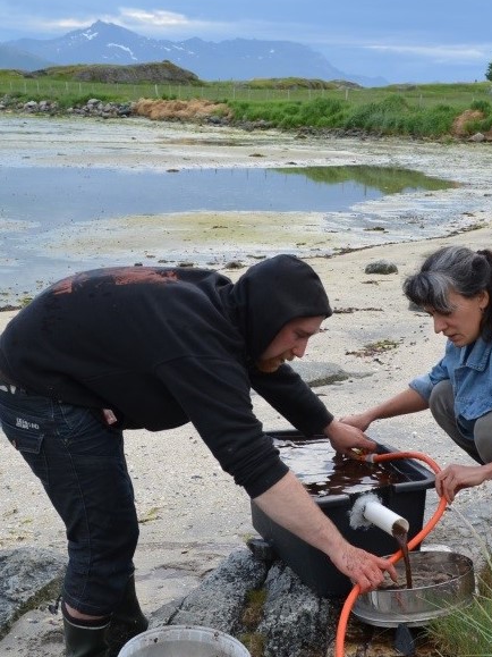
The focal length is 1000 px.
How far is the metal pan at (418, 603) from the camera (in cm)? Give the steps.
Opposite edges: (359, 620), (471, 560)
Real size ≈ 38.7 cm
Size in pixels = sqrt((471 - 359)^2 + (620 - 560)^2) = 127 px
Distance from the camera = focal length * real size / size in pixels = 1000 * 38.7 / 127 = 304.7 cm
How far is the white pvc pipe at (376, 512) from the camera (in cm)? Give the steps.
Opposite edges: (349, 513), (409, 526)
Real size ≈ 19.2 cm
Size in pixels = sqrt((409 - 349)^2 + (526 - 513)^2) = 61 px
Distance from the camera = focal length * real size / size in pixels = 1000 * 19.2 / 61 = 314.8 cm
